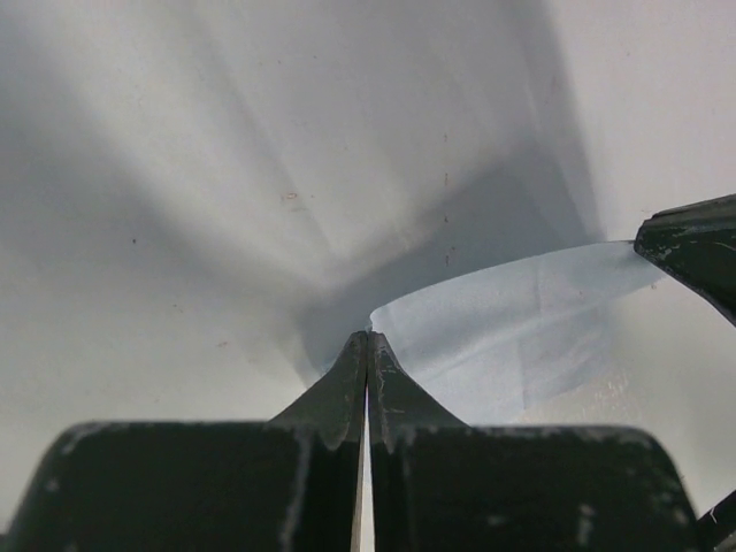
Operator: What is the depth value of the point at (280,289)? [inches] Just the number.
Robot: 6.0
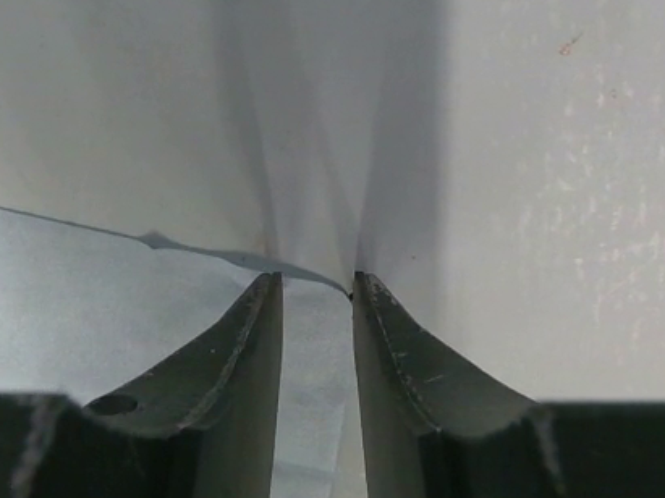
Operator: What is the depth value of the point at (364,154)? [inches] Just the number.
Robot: 5.5
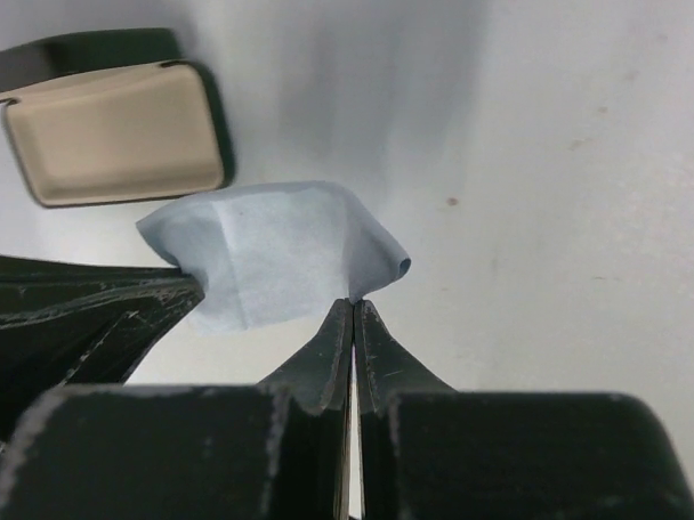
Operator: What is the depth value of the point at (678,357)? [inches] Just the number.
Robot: 7.7
